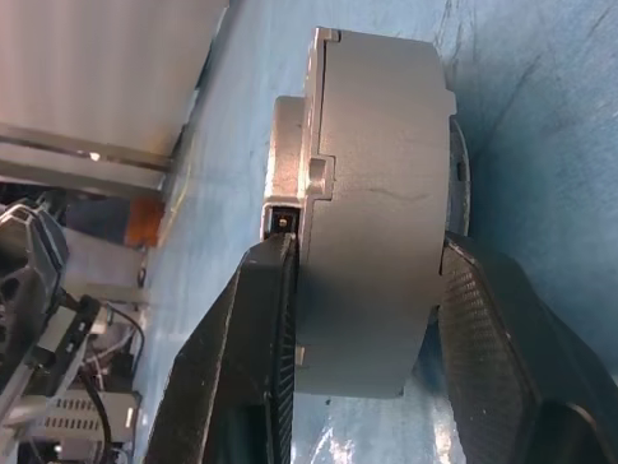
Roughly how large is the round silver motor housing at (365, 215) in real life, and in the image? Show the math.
Physical size ~ 7.7 cm
Edges: (345, 394), (385, 37)
Apparent size = sqrt((385 - 345)**2 + (394 - 37)**2) = 359 px
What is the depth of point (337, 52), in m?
0.104
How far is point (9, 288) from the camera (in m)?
0.180
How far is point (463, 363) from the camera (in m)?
0.079
